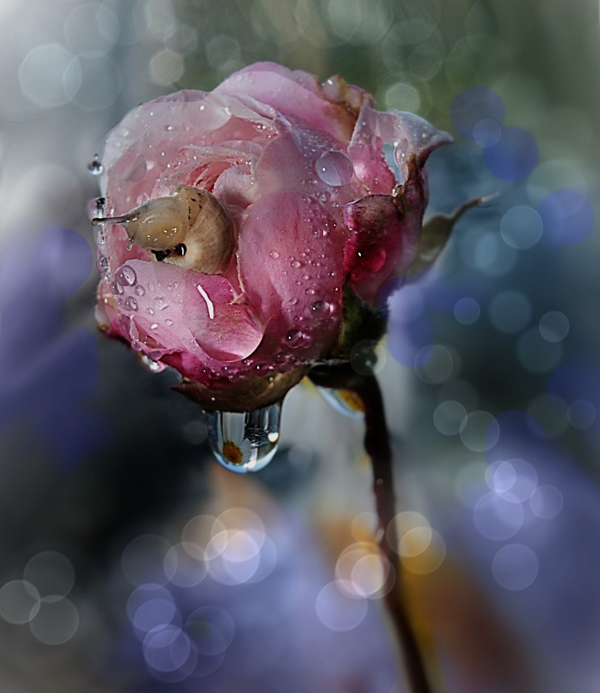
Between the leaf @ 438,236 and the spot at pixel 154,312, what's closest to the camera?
the spot at pixel 154,312
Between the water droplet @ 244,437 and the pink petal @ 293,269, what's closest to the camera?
the pink petal
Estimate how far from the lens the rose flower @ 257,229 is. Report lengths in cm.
10.0 centimetres
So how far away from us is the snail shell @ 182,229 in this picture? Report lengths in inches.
3.8 inches
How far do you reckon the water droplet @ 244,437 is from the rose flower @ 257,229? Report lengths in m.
0.033 metres
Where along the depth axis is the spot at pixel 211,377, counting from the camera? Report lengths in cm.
10.8 centimetres
